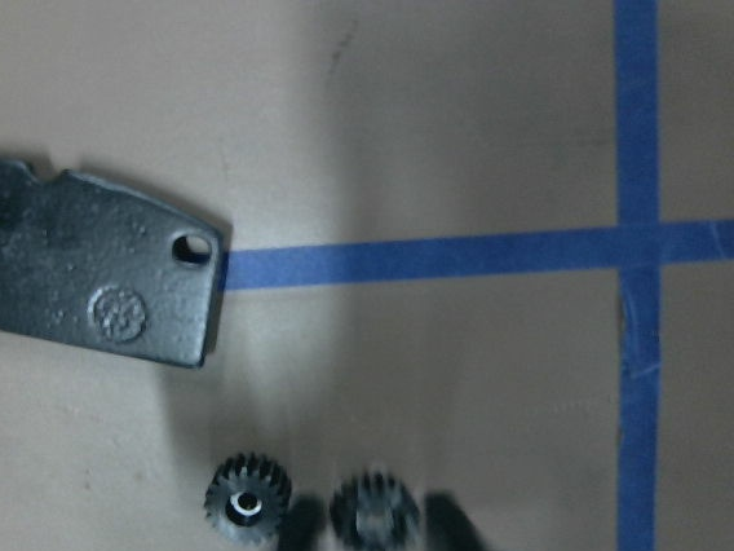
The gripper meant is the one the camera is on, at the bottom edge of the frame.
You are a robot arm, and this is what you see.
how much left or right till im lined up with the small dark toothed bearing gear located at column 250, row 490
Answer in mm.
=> left 32 mm
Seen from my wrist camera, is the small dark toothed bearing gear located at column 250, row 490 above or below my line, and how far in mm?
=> up 12 mm
